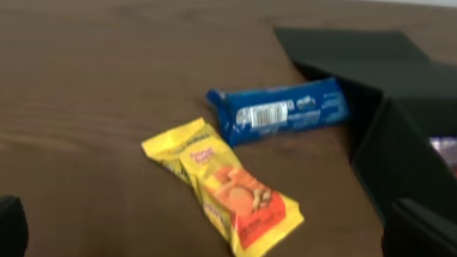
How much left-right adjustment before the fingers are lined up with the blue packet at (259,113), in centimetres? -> Right: 5.0 cm
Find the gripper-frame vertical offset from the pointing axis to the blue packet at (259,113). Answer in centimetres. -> Down: 10.0 cm
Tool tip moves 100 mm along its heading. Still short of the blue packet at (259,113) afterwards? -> Yep
